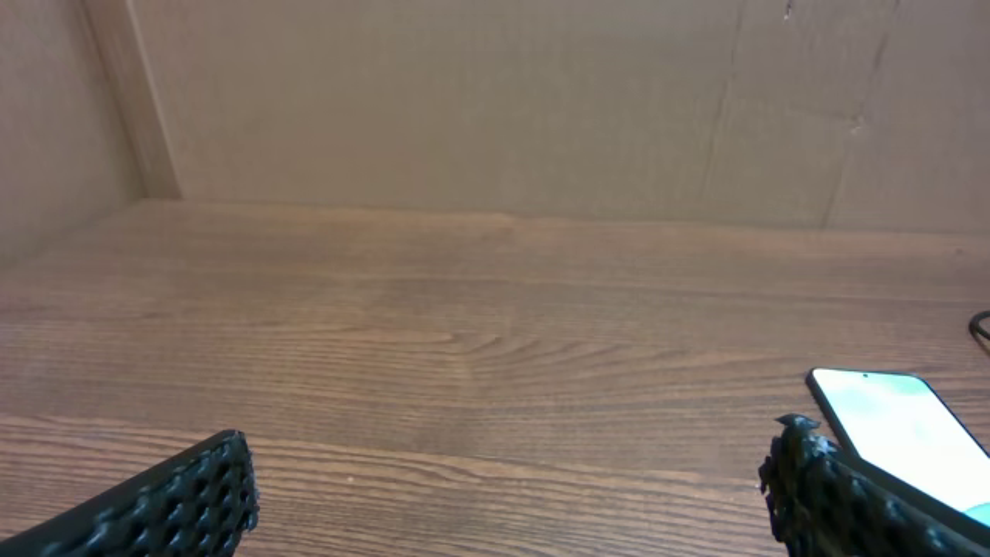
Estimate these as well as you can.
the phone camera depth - 30.6 centimetres
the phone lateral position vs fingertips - 24.9 centimetres to the right
